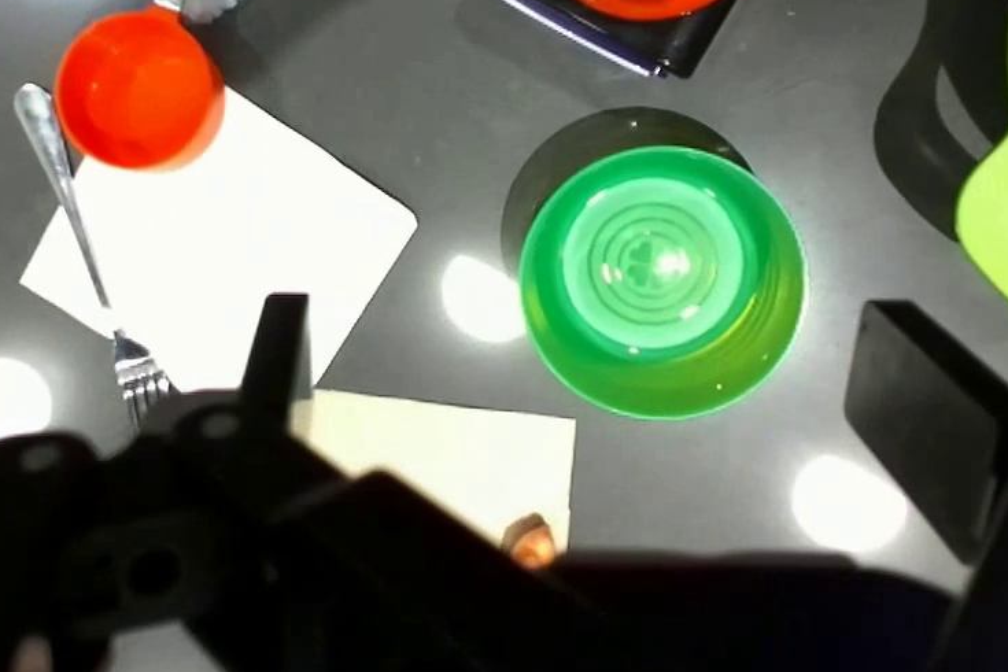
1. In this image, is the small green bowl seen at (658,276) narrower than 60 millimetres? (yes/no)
No.
